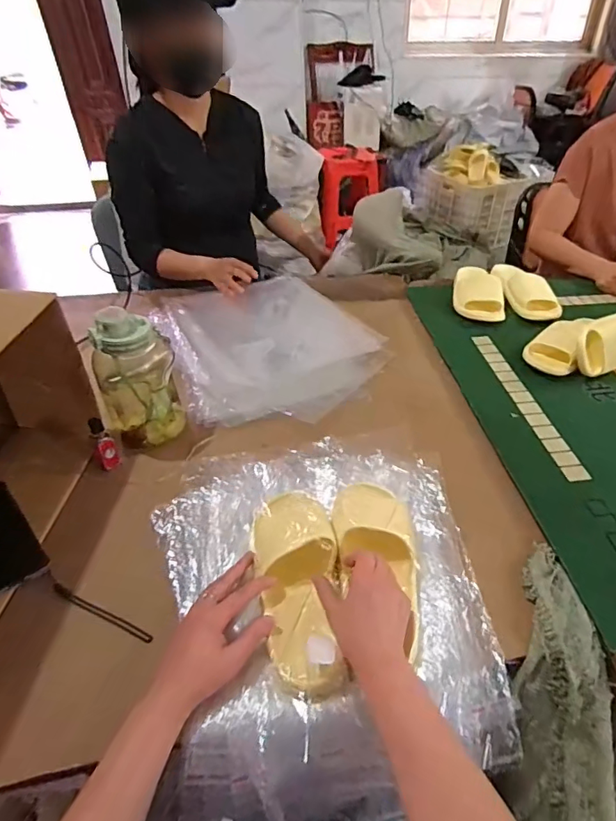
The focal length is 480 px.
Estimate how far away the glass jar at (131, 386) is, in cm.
71.5
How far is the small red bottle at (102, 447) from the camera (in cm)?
69.5
